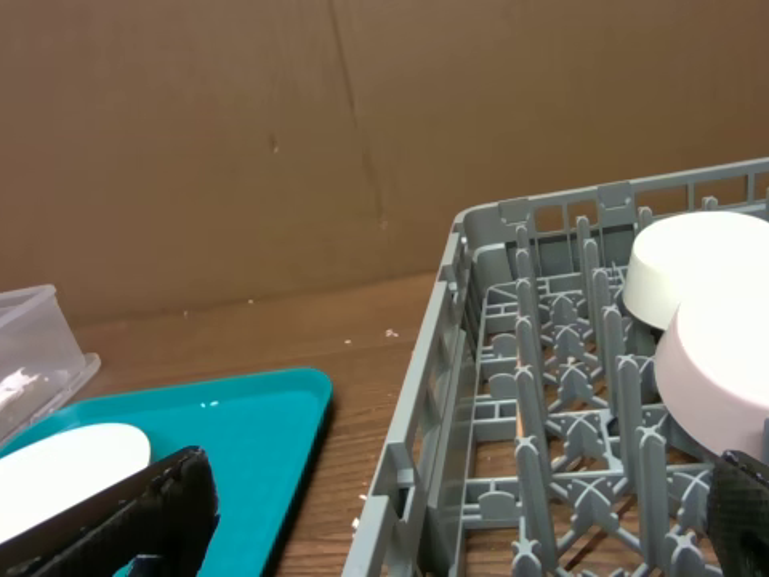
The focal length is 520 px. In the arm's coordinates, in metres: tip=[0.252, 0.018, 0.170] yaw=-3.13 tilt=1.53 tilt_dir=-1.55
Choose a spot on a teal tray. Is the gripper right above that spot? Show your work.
Teal tray: pixel (252, 417)
Where the gripper would land: below the image
Error right in the image ≈ -0.221 m
Error up in the image ≈ 0.275 m
Image right, in the arm's axes = (cos(yaw), sin(yaw)) = (cos(-3.13), sin(-3.13)) = (-1.000, -0.012)
Image up, in the arm's axes = (-sin(yaw), cos(yaw)) = (0.012, -1.000)
Move = error right × image right + error up × image up = -0.221 × (-1.000, -0.012) + 0.275 × (0.012, -1.000) = (0.224, -0.272) m
Target = tip + move = (0.252, 0.018) + (0.224, -0.272) = (0.476, -0.254) m
Distance to move = √(0.224² + (-0.272)²) = 0.352 m
Lined up (within 0.02 m)? 0.352 ≥ 0.02, so no
